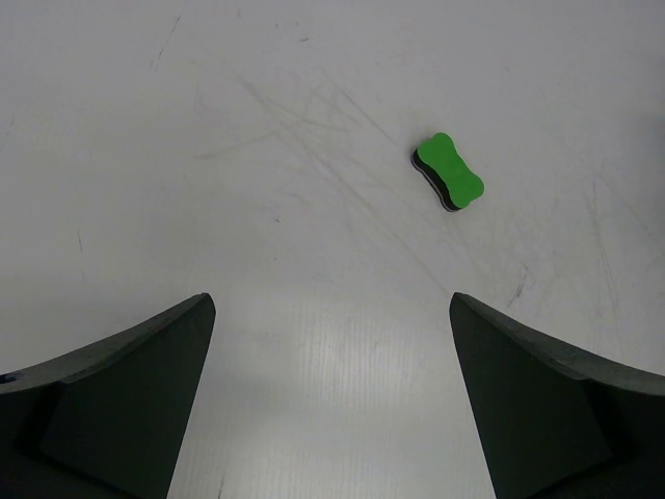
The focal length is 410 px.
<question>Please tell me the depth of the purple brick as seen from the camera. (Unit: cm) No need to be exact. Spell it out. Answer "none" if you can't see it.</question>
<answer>none</answer>
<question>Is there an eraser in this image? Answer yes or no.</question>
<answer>yes</answer>
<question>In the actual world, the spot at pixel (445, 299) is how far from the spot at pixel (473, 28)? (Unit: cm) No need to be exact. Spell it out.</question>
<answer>thirty centimetres</answer>
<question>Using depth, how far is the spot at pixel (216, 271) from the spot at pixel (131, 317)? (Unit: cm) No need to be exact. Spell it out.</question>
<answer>seven centimetres</answer>
